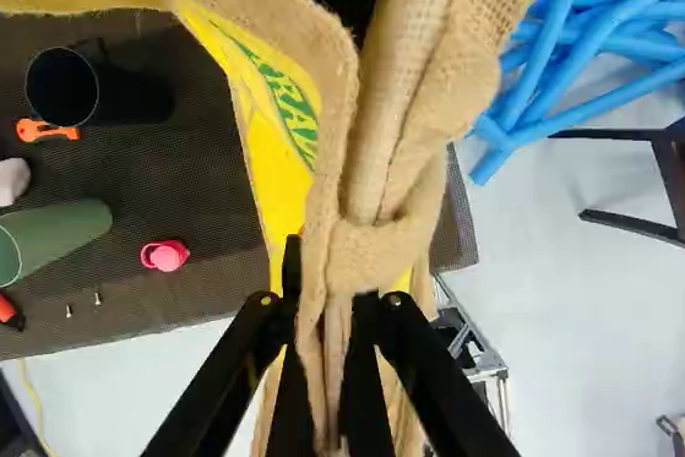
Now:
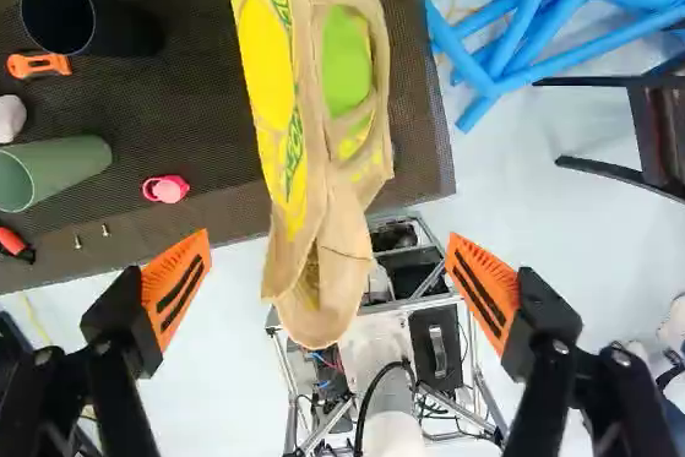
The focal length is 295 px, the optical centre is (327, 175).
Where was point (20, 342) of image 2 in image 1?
[9, 404]
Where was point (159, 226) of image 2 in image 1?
[155, 294]
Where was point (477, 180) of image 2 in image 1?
[497, 235]
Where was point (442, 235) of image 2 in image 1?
[465, 298]
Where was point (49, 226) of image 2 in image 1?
[42, 291]
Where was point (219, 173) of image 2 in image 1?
[222, 238]
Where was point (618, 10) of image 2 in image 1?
[630, 63]
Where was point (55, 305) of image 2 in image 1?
[49, 364]
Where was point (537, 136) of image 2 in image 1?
[558, 188]
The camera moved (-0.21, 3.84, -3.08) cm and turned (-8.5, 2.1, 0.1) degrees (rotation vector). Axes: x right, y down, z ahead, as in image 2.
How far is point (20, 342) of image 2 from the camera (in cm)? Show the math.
Match in image 1: (9, 404)
Lens distortion: too large to triangulate
Depth by eye ≈ 142.1 cm
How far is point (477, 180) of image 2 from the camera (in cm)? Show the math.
Match in image 1: (497, 235)
Lens distortion: small
Corrected for the turn = (497, 235) rotated by (8.5, -2.1, -0.1) degrees = (480, 189)
Parallax in y = 189 − 180 = 9 px, too small to triangulate
Depth by eye ≈ 122.8 cm
